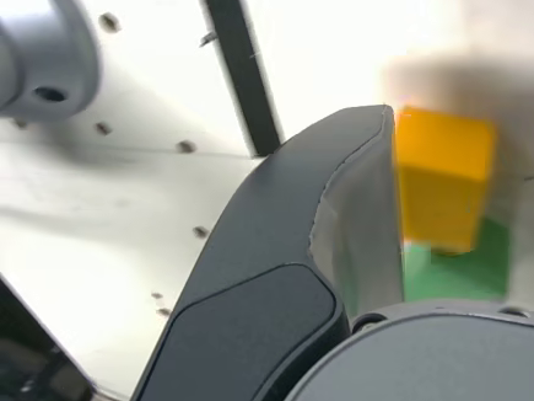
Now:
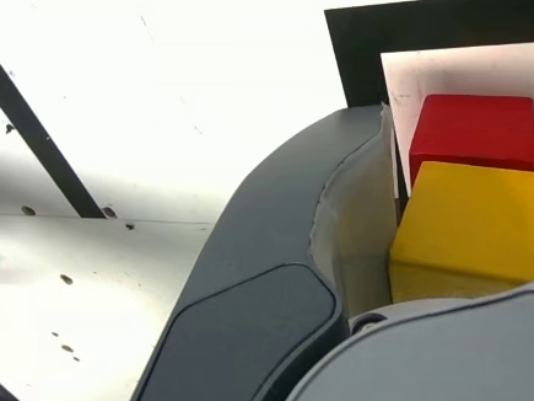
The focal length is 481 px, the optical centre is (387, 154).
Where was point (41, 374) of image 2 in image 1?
[118, 339]
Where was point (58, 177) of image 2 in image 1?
[248, 105]
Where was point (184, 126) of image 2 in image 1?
[457, 44]
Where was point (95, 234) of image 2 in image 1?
hidden
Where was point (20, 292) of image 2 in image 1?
[131, 245]
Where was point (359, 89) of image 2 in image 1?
out of view
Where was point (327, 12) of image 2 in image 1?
out of view
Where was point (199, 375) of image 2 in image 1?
on the gripper
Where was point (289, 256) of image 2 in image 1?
on the gripper
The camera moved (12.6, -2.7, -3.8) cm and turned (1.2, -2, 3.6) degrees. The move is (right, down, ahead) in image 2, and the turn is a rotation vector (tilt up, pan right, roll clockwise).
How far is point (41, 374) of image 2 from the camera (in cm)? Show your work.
In image 1: (118, 339)
Lens distortion: too large to triangulate
Estimated depth: about 46.3 cm
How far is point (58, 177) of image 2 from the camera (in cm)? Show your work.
In image 1: (248, 105)
Lens distortion: small
Corrected for the turn = (248, 105) rotated by (-1.2, 2, -3.6) degrees = (264, 124)
Disparity in x = 264 - 58 = 206 px
Pixels from centre = 264 - 387 = -123 px
Depth = (focal length * move right - pixels from centre * move ahead) / disparity = (481 * 12.6 - (-123) * (-3.8)) / 206 = (6060.6 - 467.4) / 206 = 5593.2 / 206 = 27.2 cm
